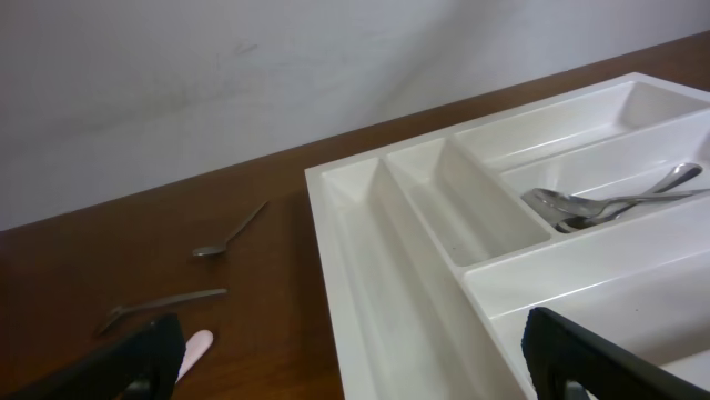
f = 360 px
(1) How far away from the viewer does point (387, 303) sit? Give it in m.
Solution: 0.305
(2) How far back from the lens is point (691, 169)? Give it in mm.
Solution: 357
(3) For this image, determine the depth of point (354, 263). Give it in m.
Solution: 0.351
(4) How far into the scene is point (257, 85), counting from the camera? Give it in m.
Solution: 0.549
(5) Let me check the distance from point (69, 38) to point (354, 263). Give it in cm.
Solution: 48.6
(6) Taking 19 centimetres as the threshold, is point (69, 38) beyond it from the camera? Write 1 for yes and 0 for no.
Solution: 1
